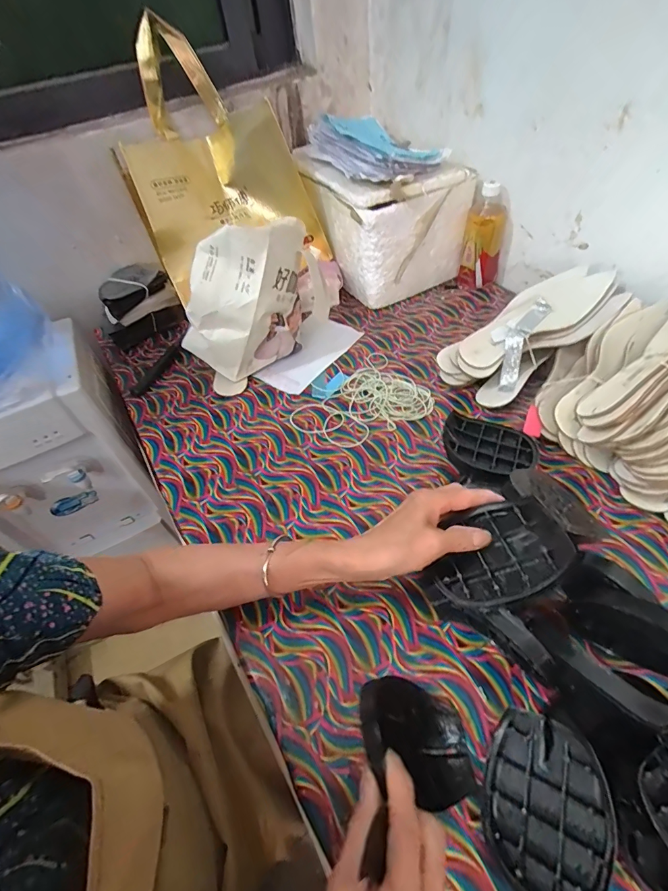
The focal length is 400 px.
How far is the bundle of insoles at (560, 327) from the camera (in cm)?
62.3
